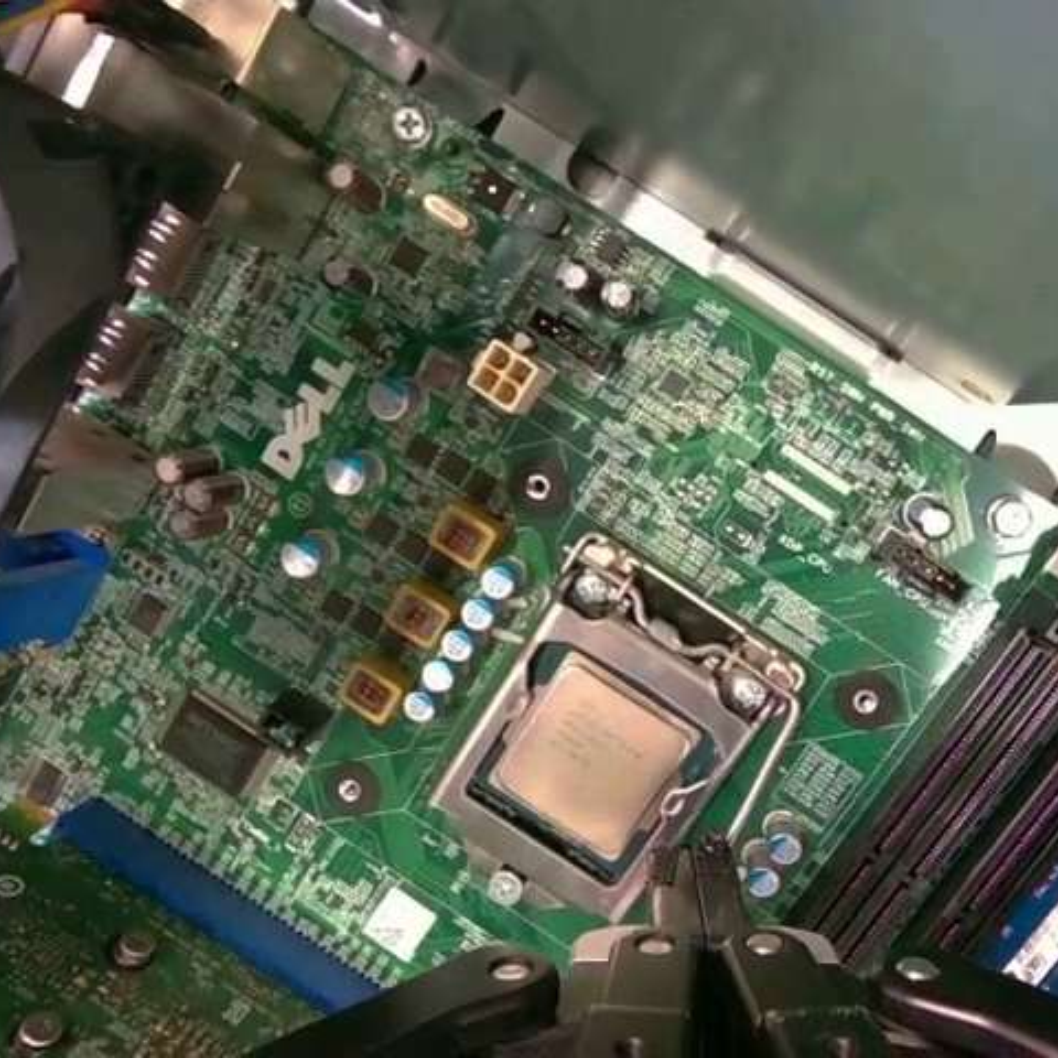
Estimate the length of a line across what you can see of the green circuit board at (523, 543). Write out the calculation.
True size ≈ 15.9 cm
Edges: (283, 919), (696, 275)
Size in the image = √((696 − 283)² + (919 − 275)²) = 765 px
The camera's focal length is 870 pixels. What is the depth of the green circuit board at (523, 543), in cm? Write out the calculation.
Distance from the camera = focal length × true size ÷ size in the image = 870 × 15.9 ÷ 765 = 18.1 cm
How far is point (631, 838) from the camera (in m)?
0.171
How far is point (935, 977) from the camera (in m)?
0.101
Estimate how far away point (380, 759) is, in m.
0.179
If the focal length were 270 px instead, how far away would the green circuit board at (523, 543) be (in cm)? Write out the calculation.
Distance from the camera = focal length × true size ÷ size in the image = 270 × 15.9 ÷ 765 = 5.6 cm
